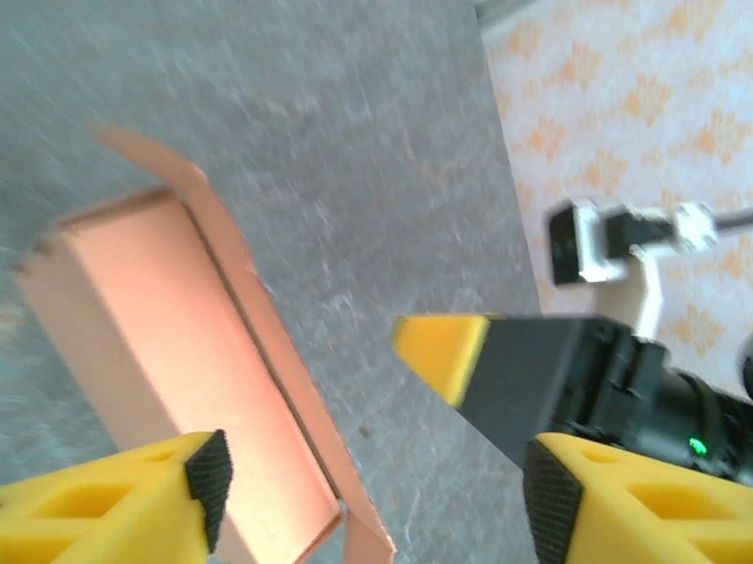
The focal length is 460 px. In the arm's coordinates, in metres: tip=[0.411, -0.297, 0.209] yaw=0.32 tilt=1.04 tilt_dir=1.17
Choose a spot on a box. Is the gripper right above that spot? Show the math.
Box: pixel (142, 287)
Spot straight below the gripper: (80, 426)
Offset right in the image ≈ -0.016 m (measured in the arm's xy plane; from this camera angle, the point appears right of the landing spot)
Offset up in the image ≈ 0.048 m
Image right, in the arm's axes = (cos(yaw), sin(yaw)) = (cos(0.32), sin(0.32)) = (0.949, 0.315)
Image up, in the arm's axes = (-sin(yaw), cos(yaw)) = (-0.315, 0.949)
Move = offset right · image right + offset up · image up = -0.016 · (0.949, 0.315) + 0.048 · (-0.315, 0.949) = (-0.030, 0.041) m
New position = tip + move = (0.411, -0.297) + (-0.030, 0.041) = (0.381, -0.256) m
Length of the move = √((-0.030)² + 0.041²) = 0.051 m
Lined up (within 0.02 m)? 0.051 ≥ 0.02, so no
